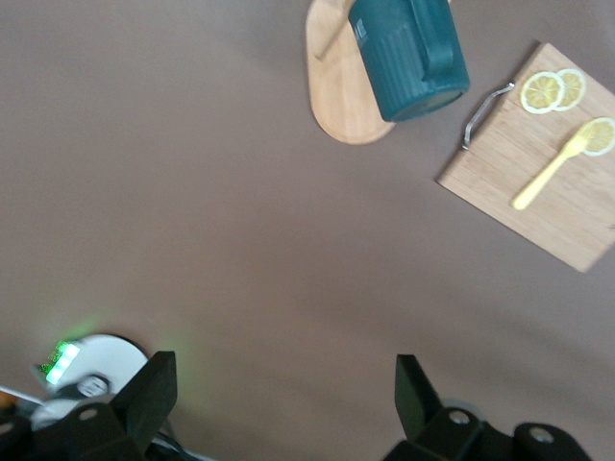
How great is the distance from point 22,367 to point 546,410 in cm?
112.1

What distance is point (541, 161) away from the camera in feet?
1.910

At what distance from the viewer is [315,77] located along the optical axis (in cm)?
53.4

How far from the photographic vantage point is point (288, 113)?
56.2cm

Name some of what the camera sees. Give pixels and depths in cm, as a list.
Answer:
- cup (408, 56): 28.4 cm

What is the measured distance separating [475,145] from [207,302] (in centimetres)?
53.3

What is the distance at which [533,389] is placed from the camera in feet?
2.628

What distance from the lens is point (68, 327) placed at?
0.712m

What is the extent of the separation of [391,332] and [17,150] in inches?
28.08

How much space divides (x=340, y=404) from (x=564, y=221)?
0.566 metres

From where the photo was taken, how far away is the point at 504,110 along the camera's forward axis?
21.66 inches

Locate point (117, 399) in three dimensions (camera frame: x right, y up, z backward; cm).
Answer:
(-6.1, -5.2, -11.7)

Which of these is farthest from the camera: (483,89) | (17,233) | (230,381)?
(230,381)

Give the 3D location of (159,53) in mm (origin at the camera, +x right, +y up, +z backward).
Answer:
(-214, 258, -526)

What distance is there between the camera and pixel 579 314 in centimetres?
72.3

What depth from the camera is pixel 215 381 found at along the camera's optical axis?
0.773 m

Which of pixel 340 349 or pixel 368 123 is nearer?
pixel 368 123

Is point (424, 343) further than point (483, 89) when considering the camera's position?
Yes
